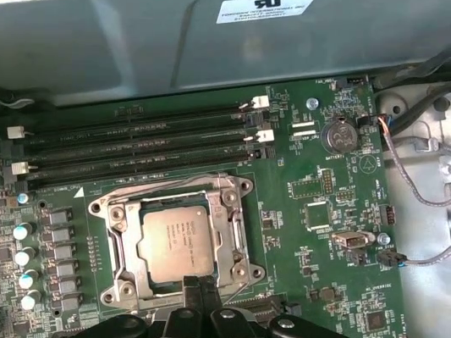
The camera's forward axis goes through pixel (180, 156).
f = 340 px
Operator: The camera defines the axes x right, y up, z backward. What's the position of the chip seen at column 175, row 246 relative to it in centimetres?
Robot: [-0.3, -5.5, -20.1]
